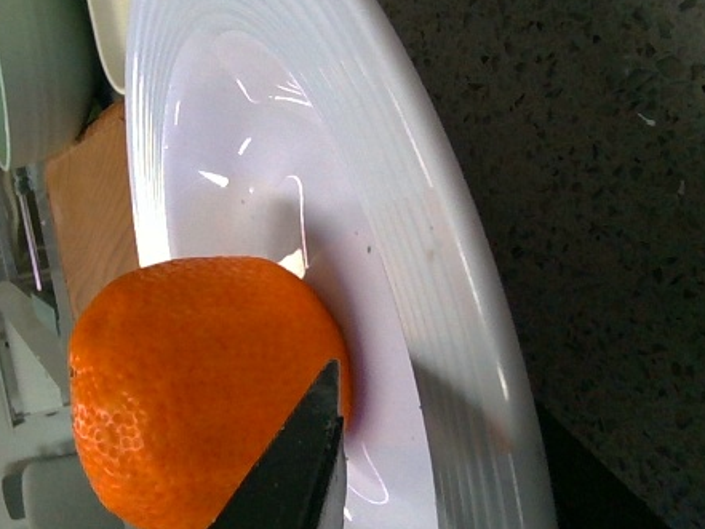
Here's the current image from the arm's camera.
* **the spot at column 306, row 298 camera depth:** 160 millimeters
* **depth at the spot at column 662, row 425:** 111 millimeters
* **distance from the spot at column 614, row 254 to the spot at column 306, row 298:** 76 millimeters
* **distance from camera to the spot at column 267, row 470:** 76 millimeters
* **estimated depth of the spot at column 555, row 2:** 109 millimeters
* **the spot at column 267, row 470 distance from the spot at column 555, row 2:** 90 millimeters
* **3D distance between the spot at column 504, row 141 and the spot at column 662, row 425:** 59 millimeters
